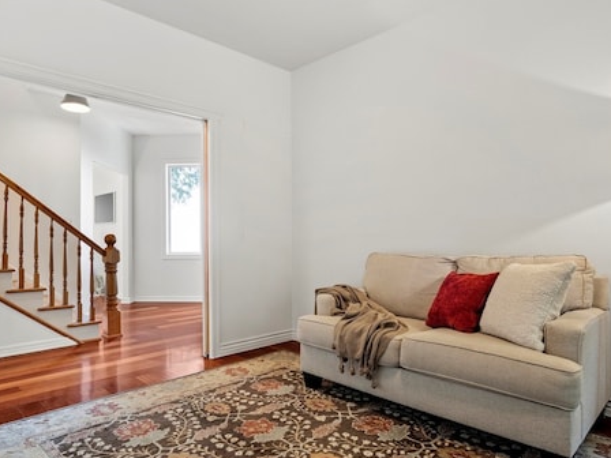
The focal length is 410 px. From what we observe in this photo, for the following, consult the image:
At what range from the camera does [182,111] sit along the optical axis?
3262mm

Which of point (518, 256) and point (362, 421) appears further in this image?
point (518, 256)

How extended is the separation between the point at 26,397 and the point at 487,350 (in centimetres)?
273

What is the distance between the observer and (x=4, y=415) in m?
2.23

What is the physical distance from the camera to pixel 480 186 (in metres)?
2.93

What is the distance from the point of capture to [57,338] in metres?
3.75

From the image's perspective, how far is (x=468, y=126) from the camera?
3001 millimetres

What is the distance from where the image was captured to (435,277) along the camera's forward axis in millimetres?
2811

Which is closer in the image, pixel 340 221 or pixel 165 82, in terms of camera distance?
pixel 165 82

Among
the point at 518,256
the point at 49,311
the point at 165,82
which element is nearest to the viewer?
the point at 518,256

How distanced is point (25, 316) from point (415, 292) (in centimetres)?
339

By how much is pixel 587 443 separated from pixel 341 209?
2.28 m

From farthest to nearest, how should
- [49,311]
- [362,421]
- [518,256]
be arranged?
[49,311] > [518,256] > [362,421]

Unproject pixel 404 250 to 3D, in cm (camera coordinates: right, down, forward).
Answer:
(76, 17, 330)

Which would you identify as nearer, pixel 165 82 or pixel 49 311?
pixel 165 82

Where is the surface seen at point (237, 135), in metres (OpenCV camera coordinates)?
(-0.61, -0.84, 3.68)

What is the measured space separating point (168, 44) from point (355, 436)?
3027 mm

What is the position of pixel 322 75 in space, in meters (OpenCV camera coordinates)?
(0.15, -1.43, 3.89)

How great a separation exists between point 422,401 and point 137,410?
5.21ft

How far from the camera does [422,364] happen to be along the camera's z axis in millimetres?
2150

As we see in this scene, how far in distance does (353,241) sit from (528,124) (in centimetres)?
154

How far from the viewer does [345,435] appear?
2.09 m

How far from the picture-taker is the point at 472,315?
2.31 meters
